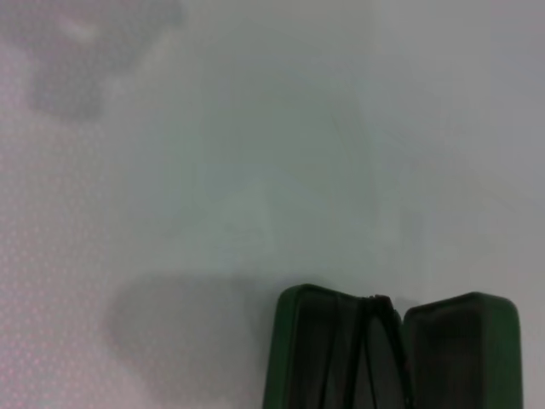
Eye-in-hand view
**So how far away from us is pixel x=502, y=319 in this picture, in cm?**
18 cm

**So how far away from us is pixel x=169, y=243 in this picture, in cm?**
19 cm

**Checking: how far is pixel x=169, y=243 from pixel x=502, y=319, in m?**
0.12 m

